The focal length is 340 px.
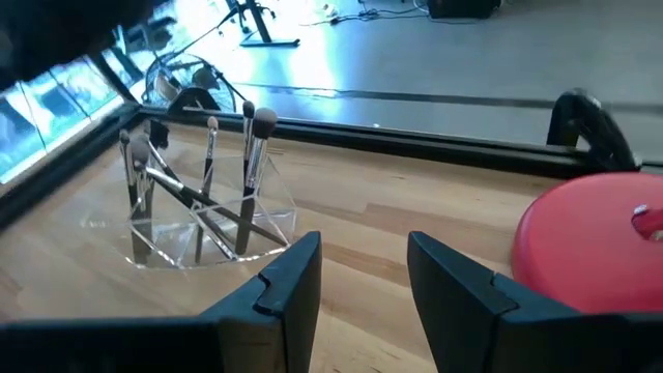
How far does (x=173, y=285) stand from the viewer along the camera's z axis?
1.083 feet

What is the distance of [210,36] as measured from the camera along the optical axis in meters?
3.37

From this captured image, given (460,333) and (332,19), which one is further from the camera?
(332,19)

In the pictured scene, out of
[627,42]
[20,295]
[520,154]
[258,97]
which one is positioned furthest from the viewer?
[258,97]

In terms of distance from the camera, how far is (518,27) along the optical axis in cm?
213.5

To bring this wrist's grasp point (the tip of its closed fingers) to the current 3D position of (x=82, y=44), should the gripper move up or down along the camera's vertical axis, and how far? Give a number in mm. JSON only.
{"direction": "up", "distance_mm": 108}

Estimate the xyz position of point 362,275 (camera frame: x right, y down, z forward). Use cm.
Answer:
(2.0, 7.3, 28.0)

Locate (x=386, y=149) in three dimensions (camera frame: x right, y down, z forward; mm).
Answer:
(54, -42, 372)

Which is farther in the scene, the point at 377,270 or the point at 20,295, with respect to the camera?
the point at 20,295

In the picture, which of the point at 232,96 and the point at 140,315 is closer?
the point at 140,315

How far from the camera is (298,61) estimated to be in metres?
2.70

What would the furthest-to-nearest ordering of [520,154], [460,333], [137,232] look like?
1. [137,232]
2. [520,154]
3. [460,333]

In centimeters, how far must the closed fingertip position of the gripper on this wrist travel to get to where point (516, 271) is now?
17.8

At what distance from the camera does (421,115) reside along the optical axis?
179.5 centimetres

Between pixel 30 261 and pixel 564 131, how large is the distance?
636 mm

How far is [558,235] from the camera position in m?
0.23

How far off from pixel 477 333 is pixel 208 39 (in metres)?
3.86

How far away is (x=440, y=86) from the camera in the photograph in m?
1.92

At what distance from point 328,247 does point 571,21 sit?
96.61 inches

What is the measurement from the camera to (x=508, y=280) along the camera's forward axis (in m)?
0.07

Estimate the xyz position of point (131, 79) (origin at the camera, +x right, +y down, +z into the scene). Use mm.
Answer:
(-1621, -846, 2604)

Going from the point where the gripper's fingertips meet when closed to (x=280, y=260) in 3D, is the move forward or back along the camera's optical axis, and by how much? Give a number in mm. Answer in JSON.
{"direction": "back", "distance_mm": 29}

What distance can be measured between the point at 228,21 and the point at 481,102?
291.1 centimetres

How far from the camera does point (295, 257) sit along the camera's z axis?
3.25 inches

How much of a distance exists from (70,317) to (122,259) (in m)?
0.07

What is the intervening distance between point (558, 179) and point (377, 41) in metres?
2.53

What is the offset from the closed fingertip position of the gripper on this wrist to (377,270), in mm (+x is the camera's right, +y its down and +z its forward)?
(22, 51, 169)
